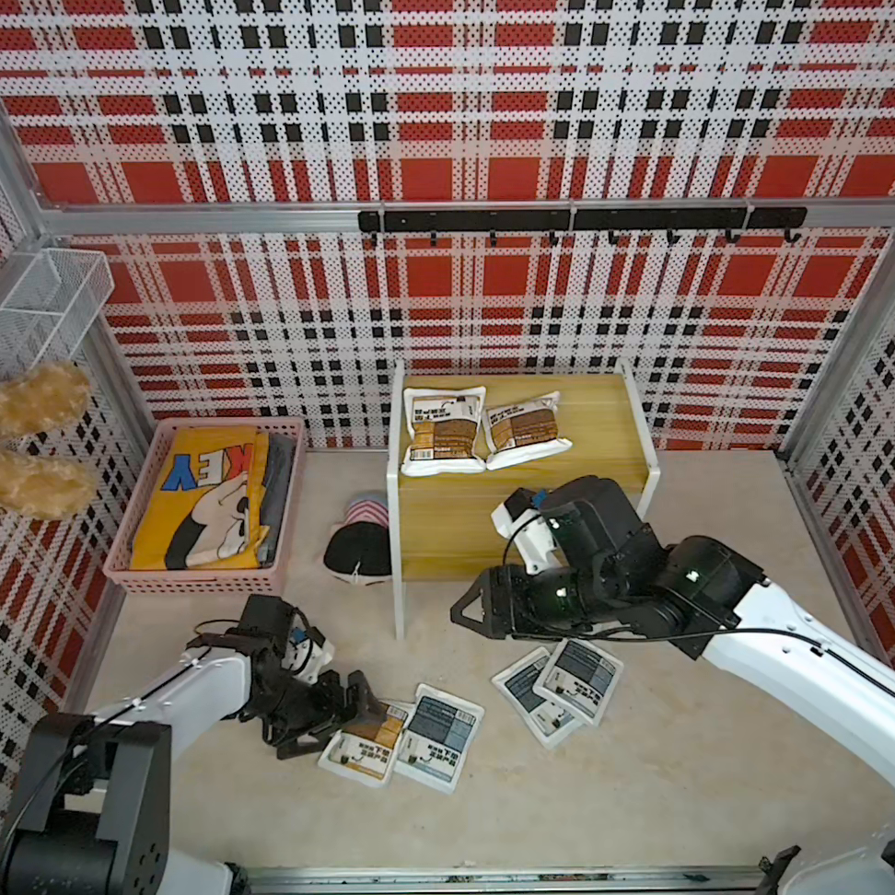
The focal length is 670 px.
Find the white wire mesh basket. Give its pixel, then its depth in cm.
(40, 310), 79.2 cm
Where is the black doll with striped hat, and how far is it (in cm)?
(364, 563), 98.5 cm
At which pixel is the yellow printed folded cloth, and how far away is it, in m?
(206, 506), 1.068 m
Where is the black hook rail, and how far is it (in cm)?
(733, 221), 91.0 cm
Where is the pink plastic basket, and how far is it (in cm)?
(213, 506), 106.9 cm
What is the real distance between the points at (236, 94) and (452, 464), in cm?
52.6
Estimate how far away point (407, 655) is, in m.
0.980
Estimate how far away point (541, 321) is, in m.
1.087
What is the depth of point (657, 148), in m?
0.867
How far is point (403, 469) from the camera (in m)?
0.750
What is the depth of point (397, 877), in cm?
81.8
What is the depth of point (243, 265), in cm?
99.1
